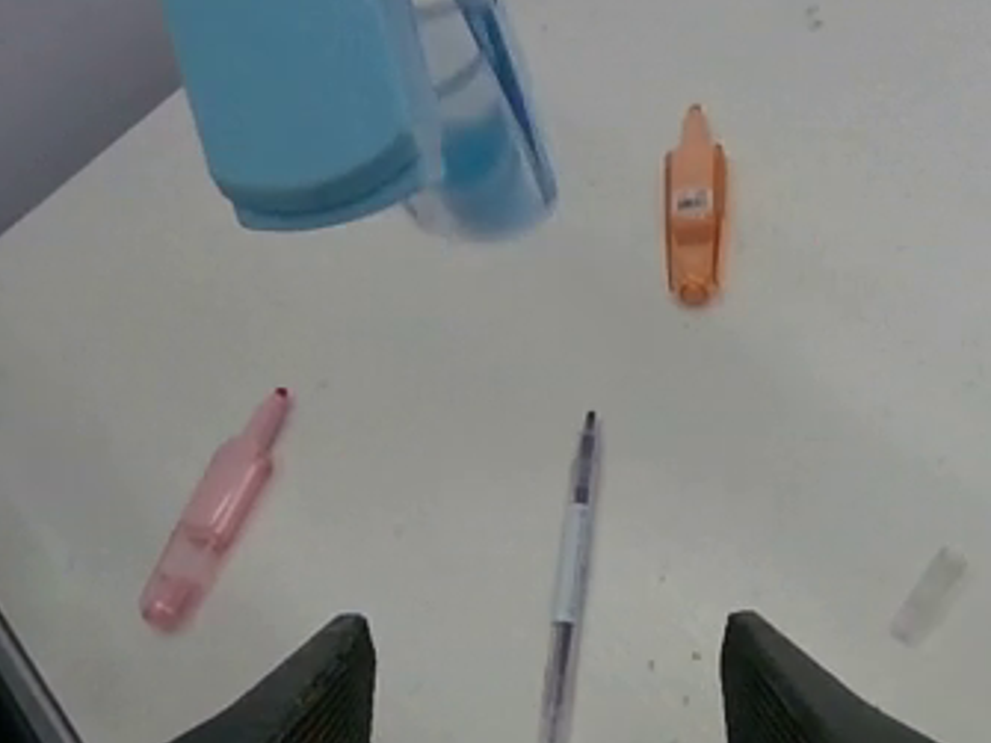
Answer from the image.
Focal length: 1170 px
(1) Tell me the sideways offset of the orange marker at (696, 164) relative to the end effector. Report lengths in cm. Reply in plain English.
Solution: The lateral offset of the orange marker at (696, 164) from the gripper fingertips is 6.1 centimetres right.
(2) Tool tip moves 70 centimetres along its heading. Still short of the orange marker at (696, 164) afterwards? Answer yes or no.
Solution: No.
